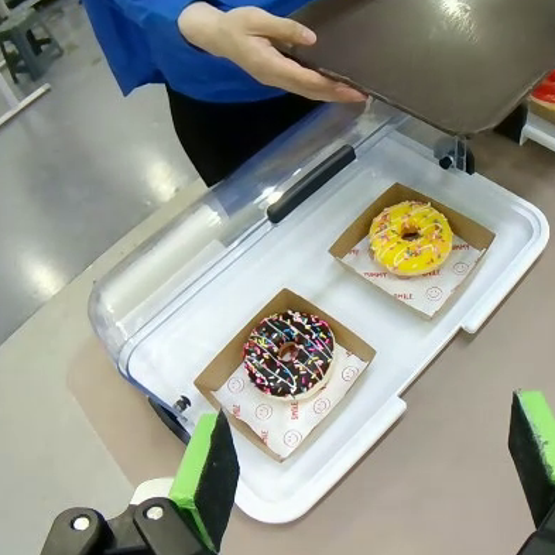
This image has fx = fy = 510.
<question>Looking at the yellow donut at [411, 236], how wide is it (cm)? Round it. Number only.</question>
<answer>9</answer>
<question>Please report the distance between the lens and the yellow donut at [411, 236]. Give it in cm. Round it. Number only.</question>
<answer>58</answer>
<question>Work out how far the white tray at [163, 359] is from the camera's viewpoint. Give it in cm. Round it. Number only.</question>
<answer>55</answer>
